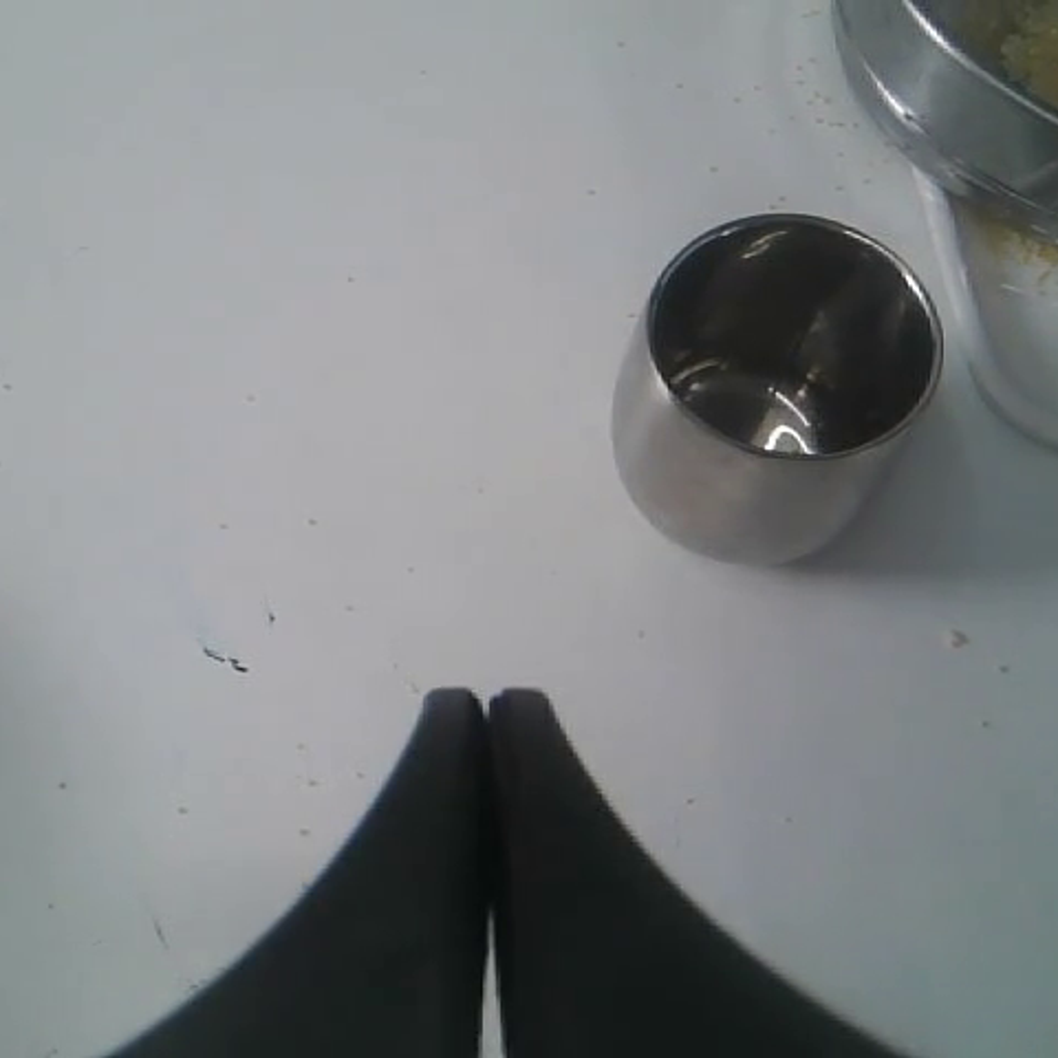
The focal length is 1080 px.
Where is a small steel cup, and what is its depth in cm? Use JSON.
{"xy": [783, 369], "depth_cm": 30.7}
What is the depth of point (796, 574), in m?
0.307
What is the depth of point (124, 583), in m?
0.309
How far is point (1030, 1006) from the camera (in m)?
0.258
